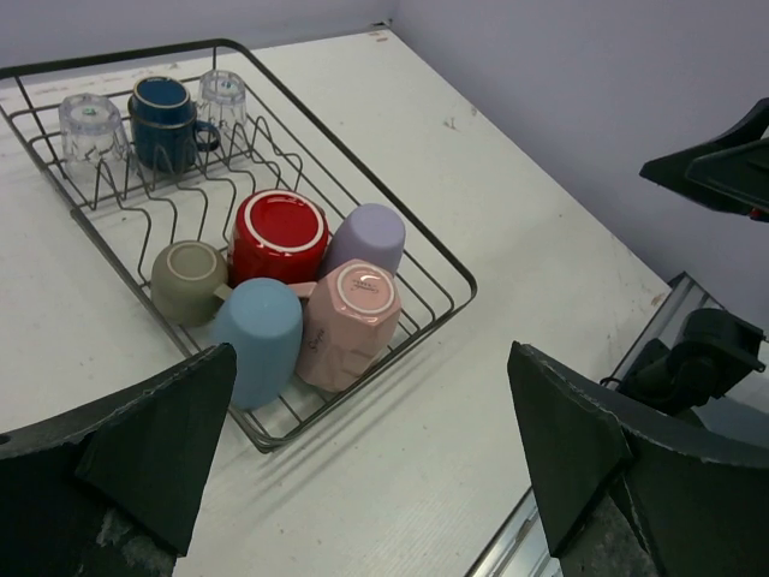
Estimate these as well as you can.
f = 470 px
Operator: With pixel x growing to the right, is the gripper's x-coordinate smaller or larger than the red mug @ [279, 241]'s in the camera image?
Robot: larger
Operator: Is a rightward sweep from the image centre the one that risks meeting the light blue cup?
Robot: no
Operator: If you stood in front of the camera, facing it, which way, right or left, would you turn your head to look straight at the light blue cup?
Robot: right
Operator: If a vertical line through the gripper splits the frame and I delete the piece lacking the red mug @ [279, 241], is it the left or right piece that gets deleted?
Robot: right
